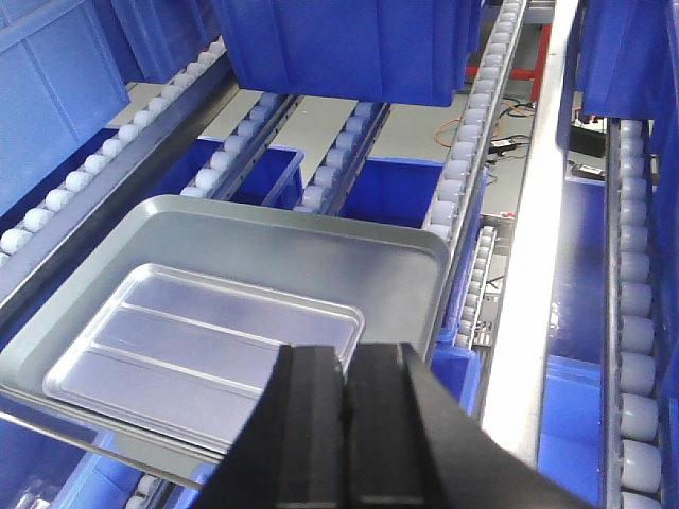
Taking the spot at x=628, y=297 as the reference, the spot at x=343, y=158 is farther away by 17.2cm.
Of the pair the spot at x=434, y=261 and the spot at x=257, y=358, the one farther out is the spot at x=434, y=261.
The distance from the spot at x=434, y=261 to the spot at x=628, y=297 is 17.0cm.
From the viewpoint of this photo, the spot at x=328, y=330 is 42.5cm away.
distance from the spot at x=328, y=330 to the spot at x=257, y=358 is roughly 6.1cm
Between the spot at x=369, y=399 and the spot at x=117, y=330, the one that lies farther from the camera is the spot at x=117, y=330.
